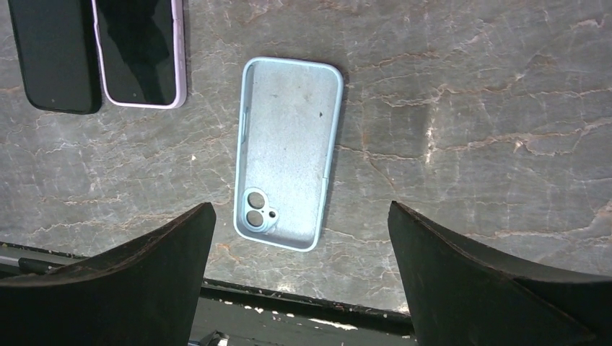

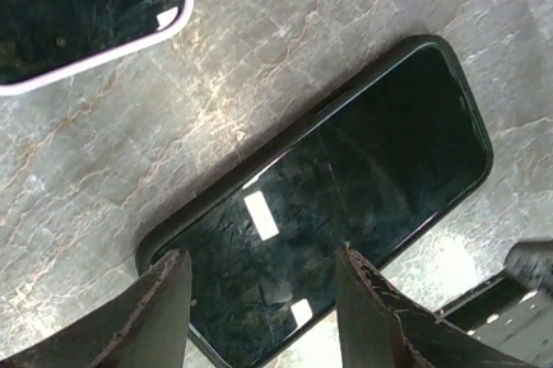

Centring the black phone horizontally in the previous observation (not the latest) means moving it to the right.
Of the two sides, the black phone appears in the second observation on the right.
